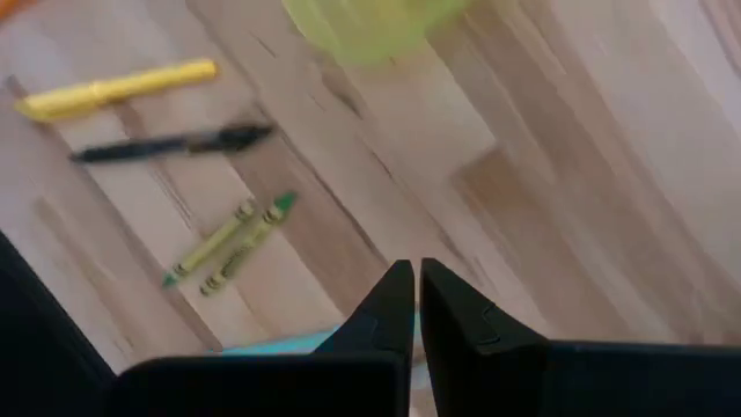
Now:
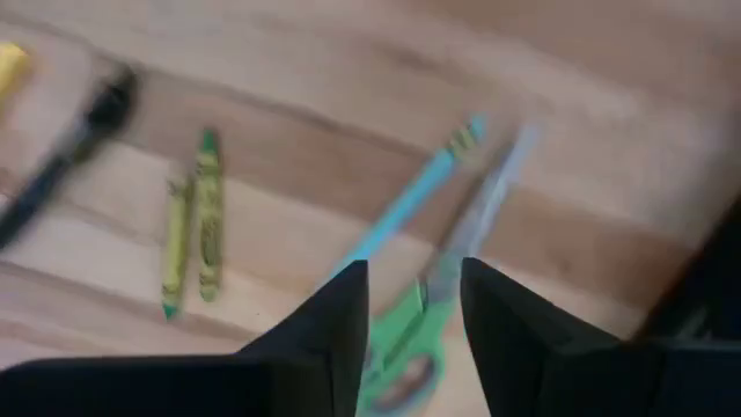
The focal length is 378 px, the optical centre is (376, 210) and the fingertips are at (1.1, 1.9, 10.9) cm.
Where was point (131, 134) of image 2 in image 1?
[236, 157]
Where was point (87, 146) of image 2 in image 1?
[206, 147]
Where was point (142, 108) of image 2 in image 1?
[257, 147]
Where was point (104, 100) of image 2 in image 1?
[244, 133]
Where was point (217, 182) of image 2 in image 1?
[270, 227]
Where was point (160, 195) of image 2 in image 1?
[227, 208]
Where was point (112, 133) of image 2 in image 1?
[226, 150]
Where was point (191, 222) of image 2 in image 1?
[233, 237]
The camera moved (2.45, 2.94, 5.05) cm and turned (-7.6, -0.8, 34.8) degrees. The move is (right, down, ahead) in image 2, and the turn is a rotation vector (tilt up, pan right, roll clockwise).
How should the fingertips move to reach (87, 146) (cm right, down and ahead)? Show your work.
In image 1: (206, 147)
Lens distortion: small
Corrected for the turn = (206, 147) rotated by (7.6, 0.8, -34.8) degrees = (190, 207)
Disparity in x = 190 - 87 = 103 px
Pixels from centre = 190 - 376 = -186 px
Depth = (focal length × move right - pixels from centre × move ahead) / disparity = (378 × 2.45 - (-186) × 5.05) / 103 = (926.1 - (-939.3)) / 103 = 1865.4 / 103 = 18.1 cm
Right of the camera ≈ -14.1 cm
Down from the camera ≈ -3.1 cm
Offset = (right, down, depth) - fingertips = (-14.1, -3.1, 18.1) - (1.1, 1.9, 10.9) = (-15.2, -5.0, 7.2) cm
If I closed now, would that point be between the fingertips? no
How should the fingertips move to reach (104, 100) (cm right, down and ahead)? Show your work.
In image 1: (244, 133)
Lens distortion: small
Corrected for the turn = (244, 133) rotated by (7.6, 0.8, -34.8) degrees = (211, 173)
Disparity in x = 211 - 104 = 107 px
Pixels from centre = 211 - 376 = -165 px
Depth = (focal length × move right - pixels from centre × move ahead) / disparity = (378 × 2.45 - (-165) × 5.05) / 107 = (926.1 - (-833.25)) / 107 = 1759.35 / 107 = 16.4 cm
Right of the camera ≈ -12.0 cm
Down from the camera ≈ -4.9 cm
Offset = (right, down, depth) - fingertips = (-12.0, -4.9, 16.4) - (1.1, 1.9, 10.9) = (-13.1, -6.8, 5.5) cm
If I closed now, would that point be between the fingertips? no
